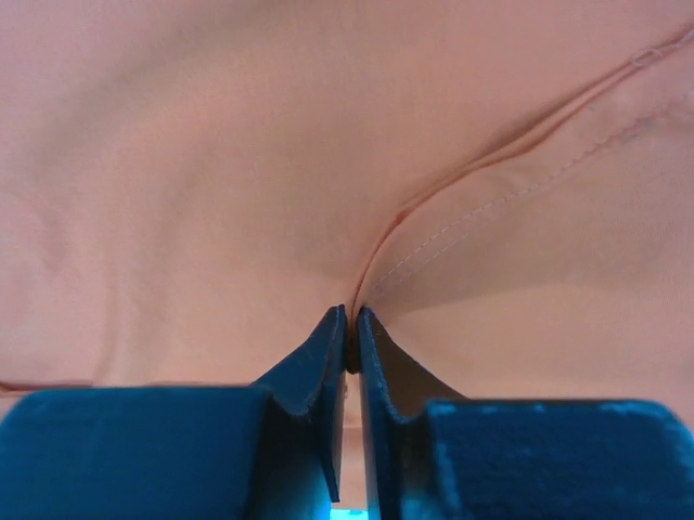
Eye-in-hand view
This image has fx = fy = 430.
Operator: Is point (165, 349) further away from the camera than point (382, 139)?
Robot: yes
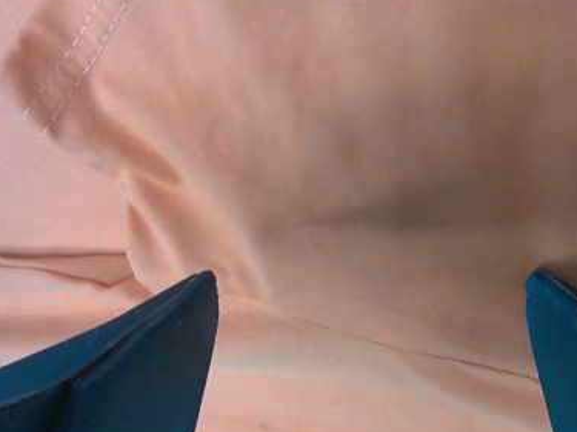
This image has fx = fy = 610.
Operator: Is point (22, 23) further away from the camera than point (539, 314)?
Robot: yes
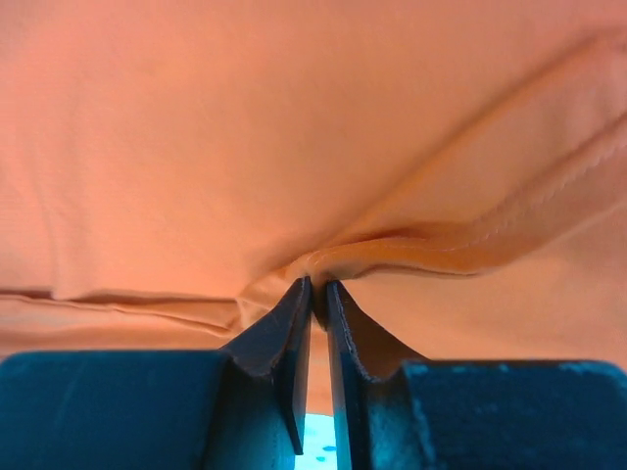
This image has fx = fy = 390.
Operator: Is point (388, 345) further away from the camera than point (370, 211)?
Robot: no
